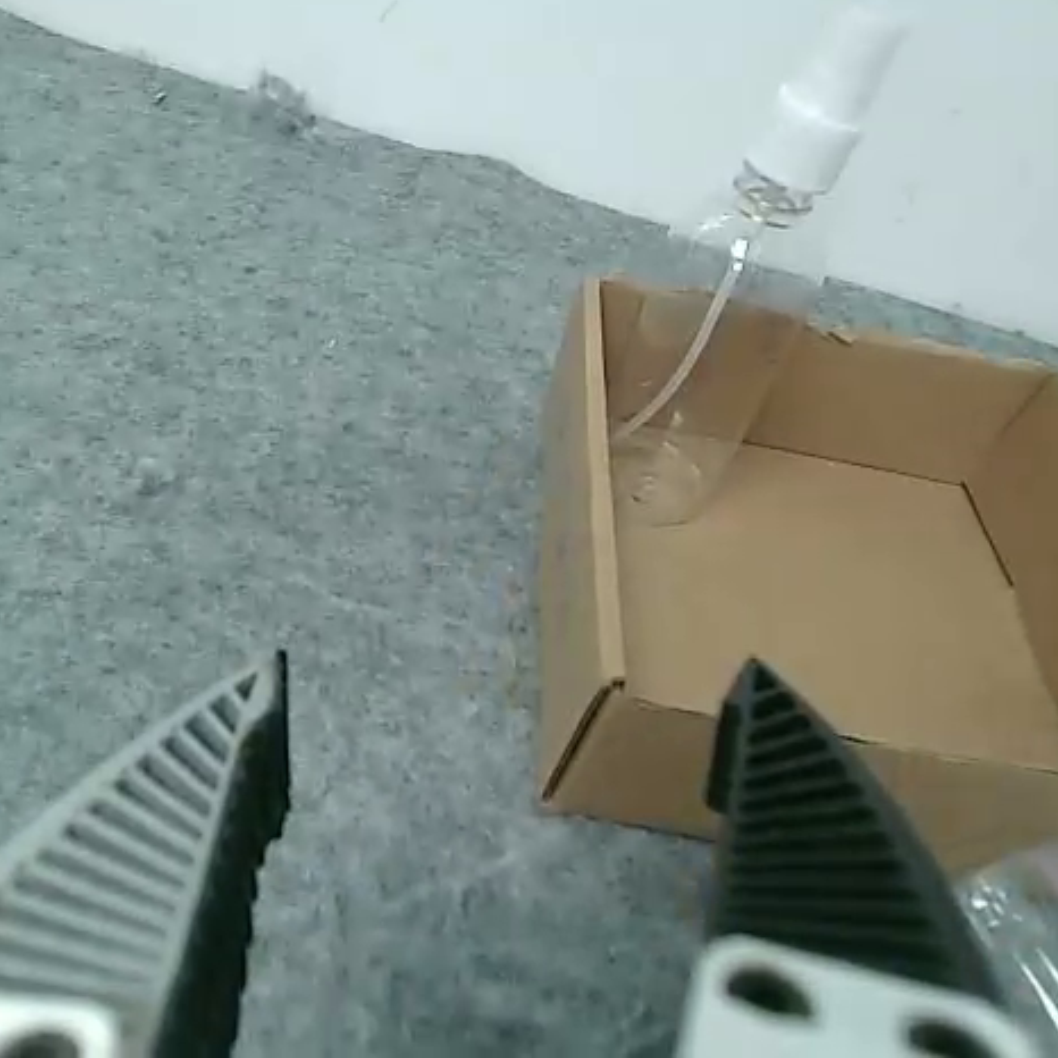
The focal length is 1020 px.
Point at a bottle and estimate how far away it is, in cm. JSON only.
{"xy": [711, 341], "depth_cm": 27.7}
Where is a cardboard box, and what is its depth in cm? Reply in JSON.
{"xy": [918, 536], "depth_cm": 32.3}
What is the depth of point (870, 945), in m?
0.08
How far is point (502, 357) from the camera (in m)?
0.36
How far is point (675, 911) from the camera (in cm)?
20.8
